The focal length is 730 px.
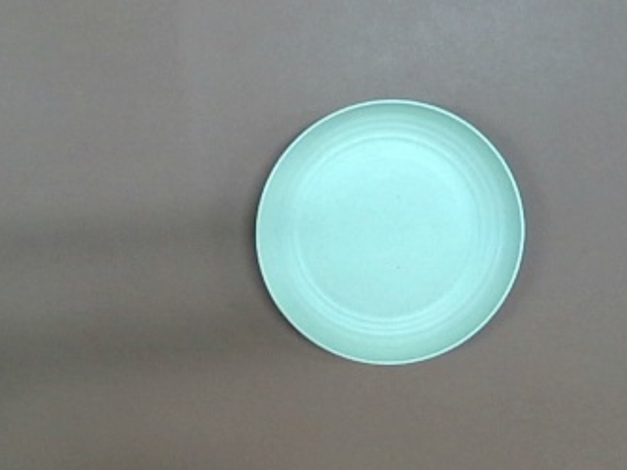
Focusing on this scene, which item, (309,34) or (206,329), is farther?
(206,329)

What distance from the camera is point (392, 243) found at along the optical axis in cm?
62.2

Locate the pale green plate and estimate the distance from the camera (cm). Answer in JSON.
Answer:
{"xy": [390, 232], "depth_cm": 62.1}

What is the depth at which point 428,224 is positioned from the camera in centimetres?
61.9

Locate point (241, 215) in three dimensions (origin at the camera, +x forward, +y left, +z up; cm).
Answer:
(62.6, 6.0, 1.7)

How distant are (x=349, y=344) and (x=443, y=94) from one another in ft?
0.744

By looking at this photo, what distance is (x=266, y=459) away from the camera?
663mm

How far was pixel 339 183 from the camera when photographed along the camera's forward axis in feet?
2.016

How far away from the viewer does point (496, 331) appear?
63.9 cm

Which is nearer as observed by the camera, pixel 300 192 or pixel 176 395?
pixel 300 192

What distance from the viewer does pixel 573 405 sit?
2.128ft

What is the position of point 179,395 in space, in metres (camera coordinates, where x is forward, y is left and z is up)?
(0.654, 0.118, -0.143)

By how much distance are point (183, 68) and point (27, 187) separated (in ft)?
0.550

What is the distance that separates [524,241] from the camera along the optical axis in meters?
0.625

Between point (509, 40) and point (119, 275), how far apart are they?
0.386m

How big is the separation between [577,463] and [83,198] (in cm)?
50.0

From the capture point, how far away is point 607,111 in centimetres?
60.5
